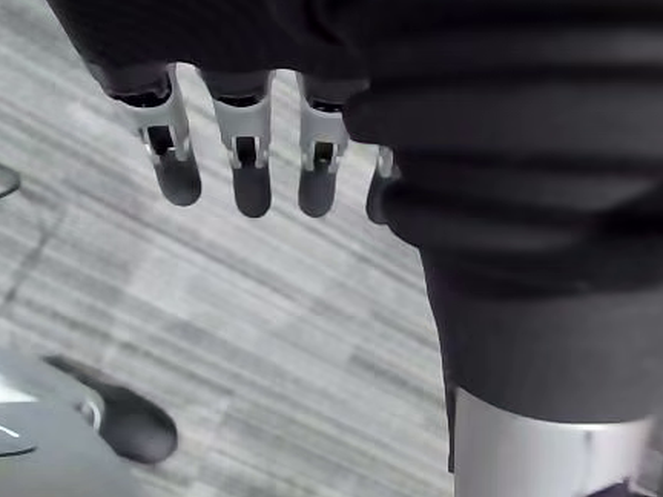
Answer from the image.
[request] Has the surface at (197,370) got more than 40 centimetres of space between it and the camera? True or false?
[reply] true
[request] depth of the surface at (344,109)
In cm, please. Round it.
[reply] It's 7 centimetres away.
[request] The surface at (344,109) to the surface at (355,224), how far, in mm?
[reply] They're about 680 millimetres apart.
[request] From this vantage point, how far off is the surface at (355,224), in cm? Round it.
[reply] Looks like 75 centimetres.
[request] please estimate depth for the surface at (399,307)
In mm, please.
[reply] 746 millimetres.
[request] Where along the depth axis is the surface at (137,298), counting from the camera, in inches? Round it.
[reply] 24 inches, roughly.
